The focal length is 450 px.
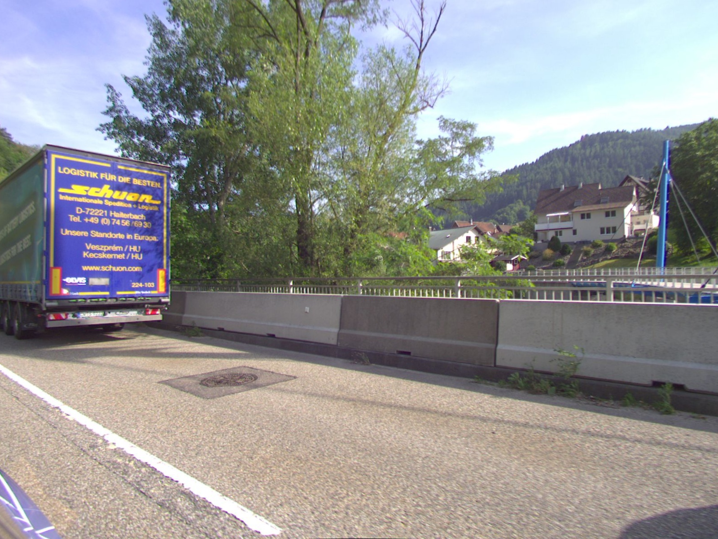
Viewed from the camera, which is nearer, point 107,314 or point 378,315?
point 378,315

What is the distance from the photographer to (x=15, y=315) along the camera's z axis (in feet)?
37.3

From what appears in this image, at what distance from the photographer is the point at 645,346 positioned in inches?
197

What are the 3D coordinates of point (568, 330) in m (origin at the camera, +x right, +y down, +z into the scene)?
(2.63, 0.74, 5.58)

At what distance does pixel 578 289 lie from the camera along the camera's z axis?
22.2 ft

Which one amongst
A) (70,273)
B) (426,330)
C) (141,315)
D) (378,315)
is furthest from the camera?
(141,315)

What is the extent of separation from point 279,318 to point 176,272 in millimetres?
2586

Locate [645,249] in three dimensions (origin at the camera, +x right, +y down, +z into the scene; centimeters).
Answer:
(4535, -298, 7043)

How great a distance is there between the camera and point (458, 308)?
662cm

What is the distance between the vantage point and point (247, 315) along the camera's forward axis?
1013 cm

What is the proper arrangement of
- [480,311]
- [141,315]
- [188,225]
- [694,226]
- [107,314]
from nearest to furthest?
[480,311], [107,314], [188,225], [141,315], [694,226]

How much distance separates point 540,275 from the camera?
280 inches

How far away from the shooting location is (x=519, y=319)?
19.7ft

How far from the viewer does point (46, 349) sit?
31.4 feet

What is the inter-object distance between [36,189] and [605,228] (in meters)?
86.0

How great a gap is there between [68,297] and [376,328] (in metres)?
5.81

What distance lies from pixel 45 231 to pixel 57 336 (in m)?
2.52

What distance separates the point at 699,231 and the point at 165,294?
67230 mm

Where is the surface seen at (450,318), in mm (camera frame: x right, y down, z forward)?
(1375, 705, 6663)

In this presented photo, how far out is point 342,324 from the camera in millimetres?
8088

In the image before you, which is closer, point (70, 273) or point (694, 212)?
point (70, 273)

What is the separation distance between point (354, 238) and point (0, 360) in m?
8.86

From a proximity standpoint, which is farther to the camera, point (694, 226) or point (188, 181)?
point (694, 226)
